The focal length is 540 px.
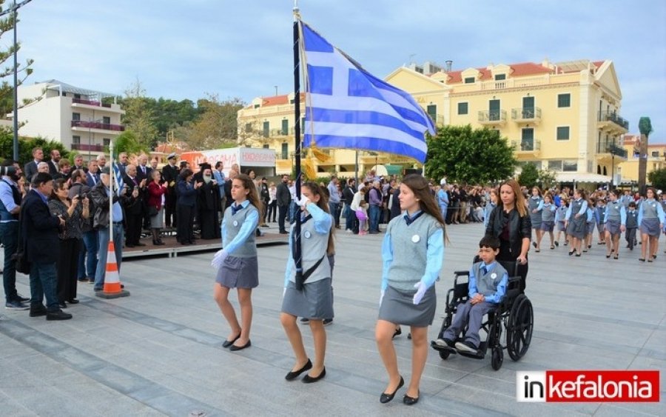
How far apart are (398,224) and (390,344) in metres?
0.96

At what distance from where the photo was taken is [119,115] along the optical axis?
7369 cm

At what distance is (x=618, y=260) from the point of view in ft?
47.4

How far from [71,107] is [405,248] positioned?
72.5 metres

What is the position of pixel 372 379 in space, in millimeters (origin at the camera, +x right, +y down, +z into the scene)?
(362, 1565, 4906)

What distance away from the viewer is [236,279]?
18.2ft

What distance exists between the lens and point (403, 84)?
5766 centimetres

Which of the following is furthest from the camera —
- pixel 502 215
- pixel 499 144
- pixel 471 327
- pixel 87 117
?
pixel 87 117

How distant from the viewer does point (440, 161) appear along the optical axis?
155 ft

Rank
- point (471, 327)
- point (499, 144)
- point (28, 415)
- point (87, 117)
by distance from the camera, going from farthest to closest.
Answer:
point (87, 117) > point (499, 144) > point (471, 327) > point (28, 415)

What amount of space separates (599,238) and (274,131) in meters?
49.4

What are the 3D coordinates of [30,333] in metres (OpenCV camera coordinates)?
(-3.54, 1.47, 6.29)

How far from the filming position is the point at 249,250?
18.6 ft

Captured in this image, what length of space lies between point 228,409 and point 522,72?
183 ft

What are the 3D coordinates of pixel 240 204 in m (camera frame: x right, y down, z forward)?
(-0.98, -0.04, 5.68)

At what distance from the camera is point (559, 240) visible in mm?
19750

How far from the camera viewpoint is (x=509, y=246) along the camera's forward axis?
6.11 m

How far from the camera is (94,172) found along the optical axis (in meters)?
10.5

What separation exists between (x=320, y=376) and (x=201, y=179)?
30.8 ft

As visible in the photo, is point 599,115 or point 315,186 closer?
point 315,186

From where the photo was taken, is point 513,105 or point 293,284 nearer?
point 293,284

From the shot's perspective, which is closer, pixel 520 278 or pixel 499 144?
pixel 520 278

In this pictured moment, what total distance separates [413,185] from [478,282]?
1761 mm
